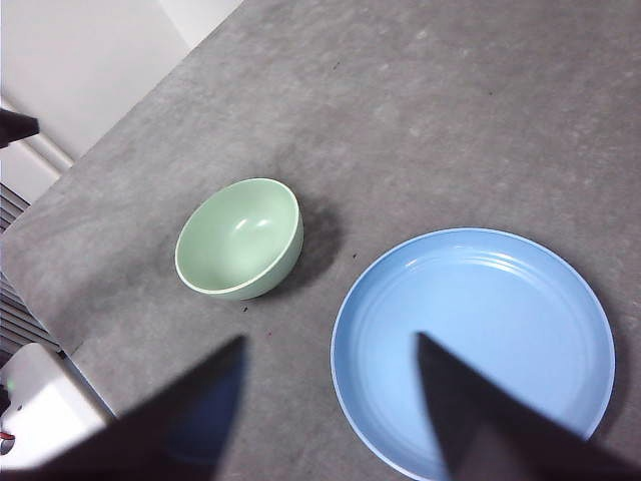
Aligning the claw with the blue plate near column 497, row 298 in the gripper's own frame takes 13.5 centimetres to the right and 10.4 centimetres down.
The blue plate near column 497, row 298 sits 27.6 centimetres from the gripper's fingertips.
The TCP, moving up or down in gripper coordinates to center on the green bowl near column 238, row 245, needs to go 12.0 centimetres down.
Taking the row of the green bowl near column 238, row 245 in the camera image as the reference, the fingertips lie below it.
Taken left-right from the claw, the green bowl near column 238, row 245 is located 10.2 centimetres to the left.
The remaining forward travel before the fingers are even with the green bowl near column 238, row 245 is 37.1 centimetres.
